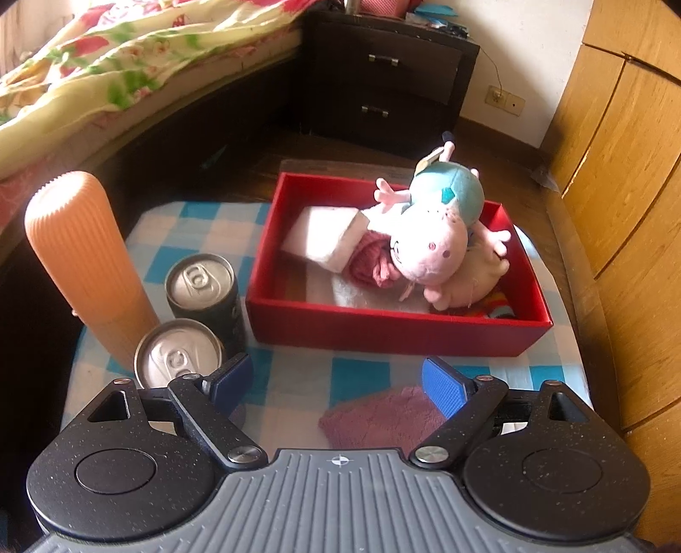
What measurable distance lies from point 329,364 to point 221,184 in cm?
75.2

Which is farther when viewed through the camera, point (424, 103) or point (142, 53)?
point (424, 103)

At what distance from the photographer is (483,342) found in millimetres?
281

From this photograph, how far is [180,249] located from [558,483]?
0.393 meters

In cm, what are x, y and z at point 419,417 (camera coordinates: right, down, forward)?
(6.9, 11.2, 25.5)

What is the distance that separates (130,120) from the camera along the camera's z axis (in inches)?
14.71

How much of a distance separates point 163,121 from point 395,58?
70.3cm

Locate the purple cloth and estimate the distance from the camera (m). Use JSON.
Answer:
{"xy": [382, 414], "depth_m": 0.249}

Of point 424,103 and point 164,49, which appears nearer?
point 164,49

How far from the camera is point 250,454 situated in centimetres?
6.1

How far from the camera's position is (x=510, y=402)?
0.276 ft

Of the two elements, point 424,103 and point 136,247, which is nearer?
point 136,247

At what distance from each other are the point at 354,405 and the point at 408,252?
132 millimetres

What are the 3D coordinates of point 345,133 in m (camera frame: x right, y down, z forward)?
(0.021, -0.551, 1.047)

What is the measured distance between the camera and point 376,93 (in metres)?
0.891

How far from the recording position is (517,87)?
3.237 ft

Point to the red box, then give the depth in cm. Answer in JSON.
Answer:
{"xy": [396, 331], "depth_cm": 26.4}

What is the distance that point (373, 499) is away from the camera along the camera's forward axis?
0.162ft

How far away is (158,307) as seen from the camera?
0.965 ft
